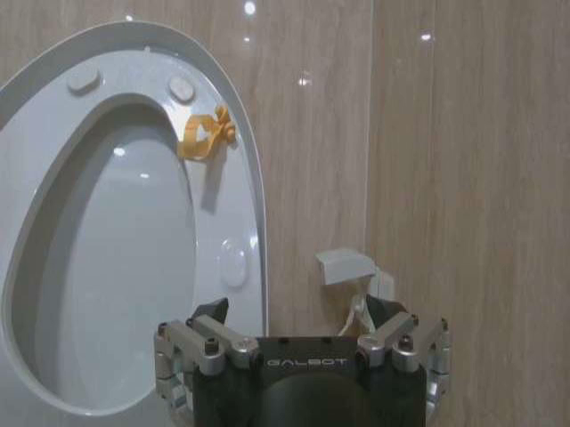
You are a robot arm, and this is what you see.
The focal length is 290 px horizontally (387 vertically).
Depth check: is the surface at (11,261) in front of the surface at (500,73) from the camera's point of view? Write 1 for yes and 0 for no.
1

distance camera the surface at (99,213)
15.4 inches.

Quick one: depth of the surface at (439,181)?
20.9 inches.

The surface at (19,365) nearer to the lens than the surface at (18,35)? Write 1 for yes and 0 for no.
1

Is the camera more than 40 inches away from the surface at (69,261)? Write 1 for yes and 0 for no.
0

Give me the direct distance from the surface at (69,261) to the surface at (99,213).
2.3 inches.

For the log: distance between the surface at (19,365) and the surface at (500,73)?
26.1 inches.

